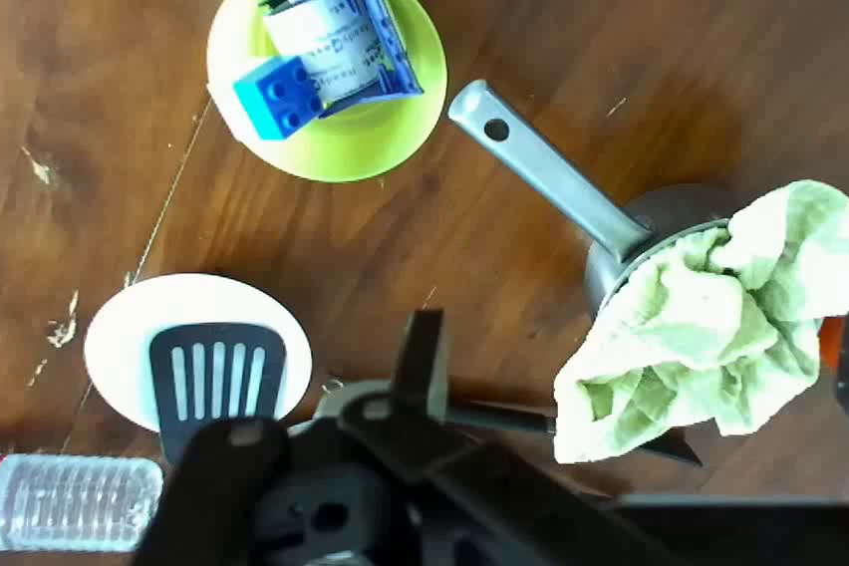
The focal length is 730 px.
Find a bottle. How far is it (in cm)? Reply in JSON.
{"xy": [55, 502], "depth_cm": 49.2}
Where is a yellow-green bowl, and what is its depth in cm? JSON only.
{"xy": [363, 149], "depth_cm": 40.9}
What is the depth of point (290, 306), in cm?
50.1
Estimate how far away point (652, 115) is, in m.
0.470
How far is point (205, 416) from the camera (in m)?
0.488
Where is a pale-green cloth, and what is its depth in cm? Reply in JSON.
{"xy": [702, 328], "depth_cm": 40.9}
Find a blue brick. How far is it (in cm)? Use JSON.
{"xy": [278, 99], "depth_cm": 35.8}
